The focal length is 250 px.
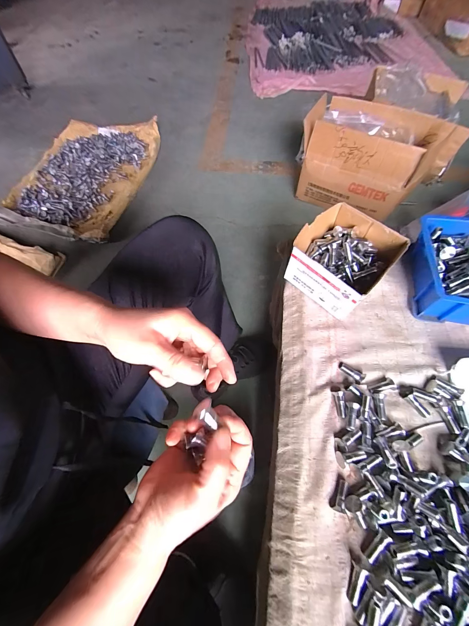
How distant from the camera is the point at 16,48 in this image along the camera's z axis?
176.3 centimetres

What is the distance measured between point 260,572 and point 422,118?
1325mm

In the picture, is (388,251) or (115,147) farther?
(115,147)

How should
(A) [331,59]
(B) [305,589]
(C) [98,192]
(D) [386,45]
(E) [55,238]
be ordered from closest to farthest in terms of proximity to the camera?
(B) [305,589]
(E) [55,238]
(C) [98,192]
(A) [331,59]
(D) [386,45]

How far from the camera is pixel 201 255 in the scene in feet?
1.321

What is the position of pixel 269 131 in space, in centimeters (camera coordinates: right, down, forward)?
(18.4, -95.1, 133.3)

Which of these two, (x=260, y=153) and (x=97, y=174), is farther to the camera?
(x=260, y=153)

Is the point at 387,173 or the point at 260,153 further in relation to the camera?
the point at 260,153

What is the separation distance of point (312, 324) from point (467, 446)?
0.253 metres

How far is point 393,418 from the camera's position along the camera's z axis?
14.18 inches

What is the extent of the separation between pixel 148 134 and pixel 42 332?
51.99 inches

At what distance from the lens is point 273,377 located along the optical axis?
669 millimetres

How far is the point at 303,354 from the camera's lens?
40.2 centimetres

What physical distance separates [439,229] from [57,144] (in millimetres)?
1567

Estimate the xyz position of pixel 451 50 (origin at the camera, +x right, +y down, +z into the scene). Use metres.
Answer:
(1.519, -1.840, 1.782)

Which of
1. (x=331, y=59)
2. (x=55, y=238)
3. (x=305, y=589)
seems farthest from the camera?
(x=331, y=59)

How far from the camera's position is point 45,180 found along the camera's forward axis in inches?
42.96

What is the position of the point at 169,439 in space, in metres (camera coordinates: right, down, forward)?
(-0.058, 0.114, 0.228)

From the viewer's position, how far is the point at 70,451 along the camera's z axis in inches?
12.07

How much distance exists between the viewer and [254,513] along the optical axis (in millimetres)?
543

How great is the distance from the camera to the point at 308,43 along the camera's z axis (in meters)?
1.847

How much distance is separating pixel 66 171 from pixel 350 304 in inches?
52.34

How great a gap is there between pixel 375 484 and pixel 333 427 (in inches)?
2.96
